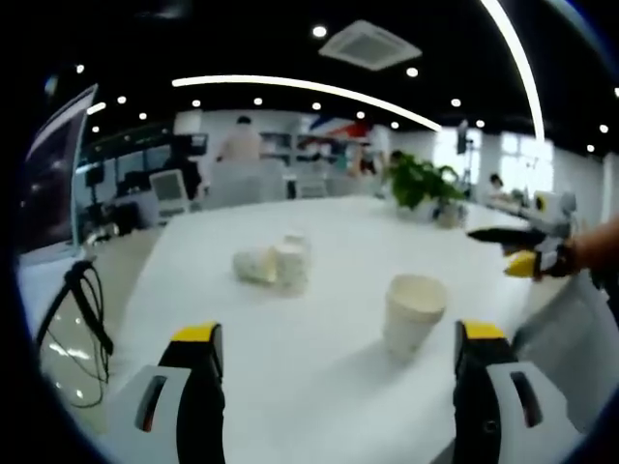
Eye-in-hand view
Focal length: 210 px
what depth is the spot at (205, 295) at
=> 32.8 centimeters
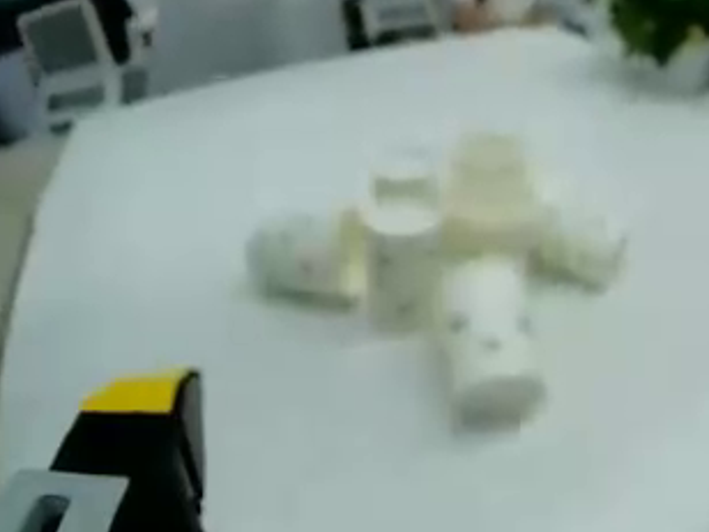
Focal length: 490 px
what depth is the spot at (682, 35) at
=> 63.0 centimeters
